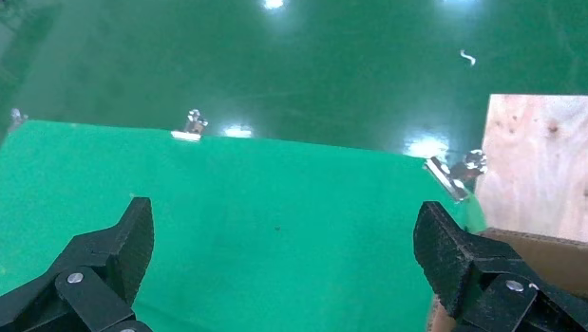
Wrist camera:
Q: Let me know the depth of the surface at (199, 182). Answer in centimetres.
A: 76.6 centimetres, roughly.
Q: What's the distance to the surface at (309, 161) from the camera position? Answer in centimetres.
A: About 68.3 centimetres from the camera.
Q: camera to the surface at (231, 167) distance pls
Answer in centimetres.
A: Close to 74.4 centimetres.
